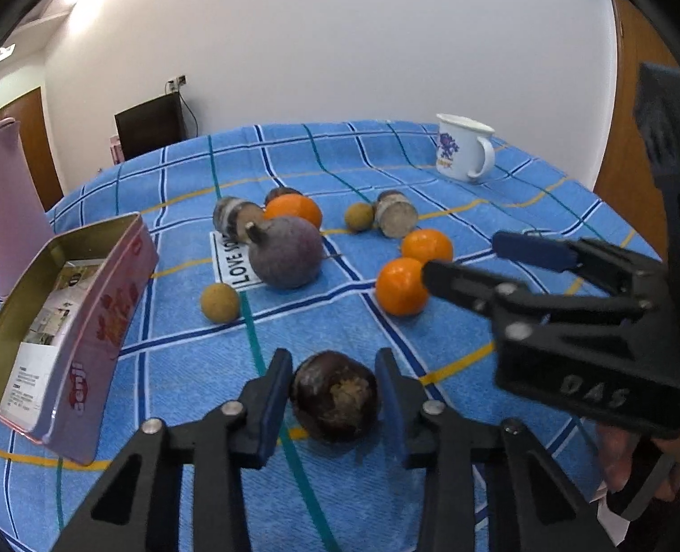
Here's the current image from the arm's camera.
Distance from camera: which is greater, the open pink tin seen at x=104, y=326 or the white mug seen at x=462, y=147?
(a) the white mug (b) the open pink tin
a
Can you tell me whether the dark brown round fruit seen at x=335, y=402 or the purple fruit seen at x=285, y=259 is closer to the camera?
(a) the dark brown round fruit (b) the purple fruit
a
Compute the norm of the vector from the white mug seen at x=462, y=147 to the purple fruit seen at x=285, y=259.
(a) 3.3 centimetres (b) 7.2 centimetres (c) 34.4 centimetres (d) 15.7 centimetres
c
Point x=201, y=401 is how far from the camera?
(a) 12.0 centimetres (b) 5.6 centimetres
a
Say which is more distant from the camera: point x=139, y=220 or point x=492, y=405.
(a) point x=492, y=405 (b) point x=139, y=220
b
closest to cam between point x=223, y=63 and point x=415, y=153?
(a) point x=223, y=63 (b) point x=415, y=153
b
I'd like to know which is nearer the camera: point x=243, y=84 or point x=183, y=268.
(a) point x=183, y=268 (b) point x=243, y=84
a
